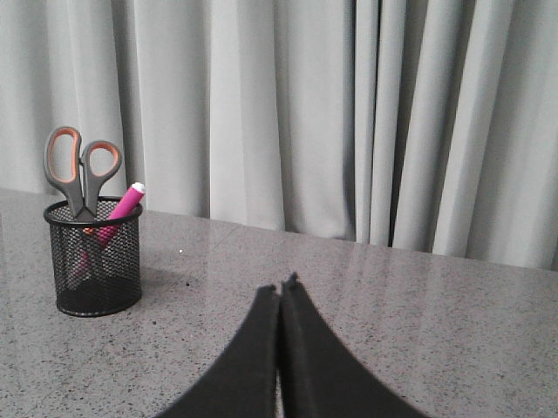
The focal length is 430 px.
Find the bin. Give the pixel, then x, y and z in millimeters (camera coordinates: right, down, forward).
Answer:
[94,256], at (-180, 54, 413)

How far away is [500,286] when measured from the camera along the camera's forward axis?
537 mm

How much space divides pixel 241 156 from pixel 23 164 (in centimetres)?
41.9

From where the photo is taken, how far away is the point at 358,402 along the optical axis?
0.063 meters

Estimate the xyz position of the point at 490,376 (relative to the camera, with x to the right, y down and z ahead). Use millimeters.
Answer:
(177, 150, 367)

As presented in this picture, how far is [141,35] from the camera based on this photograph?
25.51 inches

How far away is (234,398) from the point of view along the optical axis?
65 millimetres

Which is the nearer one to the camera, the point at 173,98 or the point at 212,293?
the point at 212,293

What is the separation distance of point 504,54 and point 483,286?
1.013ft

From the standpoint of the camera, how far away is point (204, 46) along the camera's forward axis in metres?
0.677

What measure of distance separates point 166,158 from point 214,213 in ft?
0.394

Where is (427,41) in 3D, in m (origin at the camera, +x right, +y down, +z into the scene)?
(0.196, -0.215, 0.581)

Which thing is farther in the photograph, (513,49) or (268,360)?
(513,49)

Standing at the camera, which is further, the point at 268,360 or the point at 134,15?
the point at 134,15

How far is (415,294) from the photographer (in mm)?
505

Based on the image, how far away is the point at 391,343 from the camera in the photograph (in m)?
0.404

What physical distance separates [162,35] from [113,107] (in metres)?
0.151

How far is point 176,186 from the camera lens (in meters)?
0.725
